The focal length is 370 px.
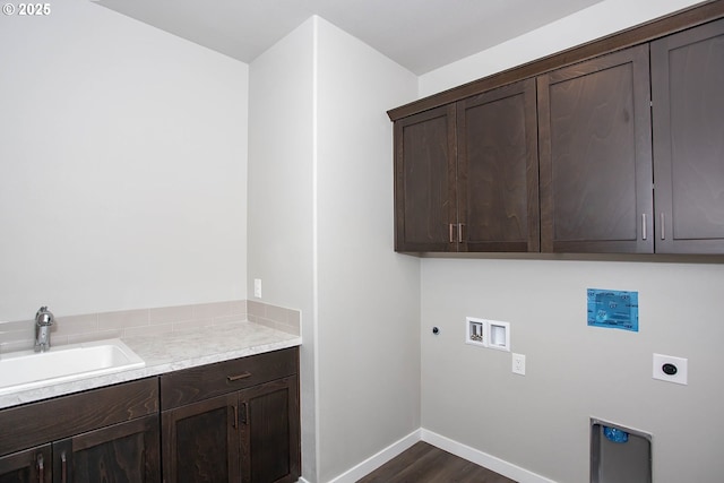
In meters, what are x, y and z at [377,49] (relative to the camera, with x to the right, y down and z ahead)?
(0.10, -1.27, 2.45)

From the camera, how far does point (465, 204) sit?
2.13 metres

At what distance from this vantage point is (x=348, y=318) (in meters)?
2.23

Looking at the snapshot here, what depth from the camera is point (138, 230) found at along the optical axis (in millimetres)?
2143

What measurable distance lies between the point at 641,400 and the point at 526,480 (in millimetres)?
829

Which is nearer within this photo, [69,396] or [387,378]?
[69,396]

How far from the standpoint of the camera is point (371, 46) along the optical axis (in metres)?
2.42

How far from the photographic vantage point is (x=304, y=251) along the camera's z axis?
2.12m

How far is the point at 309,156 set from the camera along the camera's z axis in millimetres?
2113

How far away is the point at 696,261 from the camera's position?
167 cm

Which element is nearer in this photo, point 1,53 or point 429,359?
point 1,53

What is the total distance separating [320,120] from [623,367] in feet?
6.75

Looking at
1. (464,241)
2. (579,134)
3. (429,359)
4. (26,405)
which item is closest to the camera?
(26,405)

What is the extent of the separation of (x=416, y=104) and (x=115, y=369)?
210cm

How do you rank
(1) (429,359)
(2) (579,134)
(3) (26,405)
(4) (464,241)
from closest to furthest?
(3) (26,405) → (2) (579,134) → (4) (464,241) → (1) (429,359)

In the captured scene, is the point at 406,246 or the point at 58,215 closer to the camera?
the point at 58,215

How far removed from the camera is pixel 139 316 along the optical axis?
213cm

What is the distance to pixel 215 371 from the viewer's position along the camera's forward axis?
1.80m

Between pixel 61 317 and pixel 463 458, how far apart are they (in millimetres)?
2514

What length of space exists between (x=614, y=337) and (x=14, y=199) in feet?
9.99

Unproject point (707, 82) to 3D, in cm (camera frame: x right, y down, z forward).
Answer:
(132, -61, 142)

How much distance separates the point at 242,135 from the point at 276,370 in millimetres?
1604

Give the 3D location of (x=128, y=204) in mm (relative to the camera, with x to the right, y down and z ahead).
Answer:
(-1326, -212, 2107)
